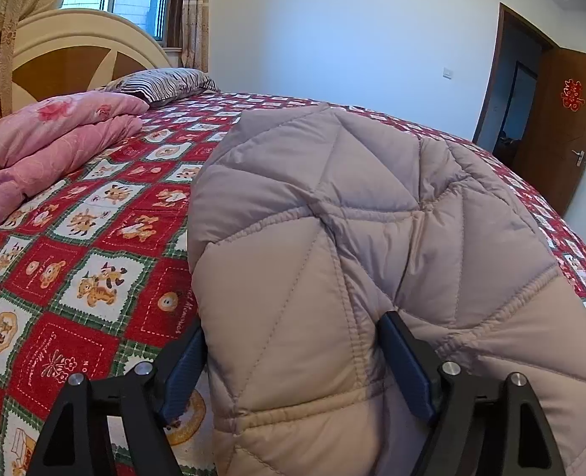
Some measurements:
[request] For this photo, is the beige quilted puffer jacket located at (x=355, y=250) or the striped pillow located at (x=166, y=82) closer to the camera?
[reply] the beige quilted puffer jacket
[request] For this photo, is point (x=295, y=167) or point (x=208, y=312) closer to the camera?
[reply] point (x=208, y=312)
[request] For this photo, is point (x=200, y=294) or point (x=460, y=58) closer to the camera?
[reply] point (x=200, y=294)
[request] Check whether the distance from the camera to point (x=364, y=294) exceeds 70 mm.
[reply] yes
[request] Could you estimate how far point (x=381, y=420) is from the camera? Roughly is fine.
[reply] approx. 77 mm
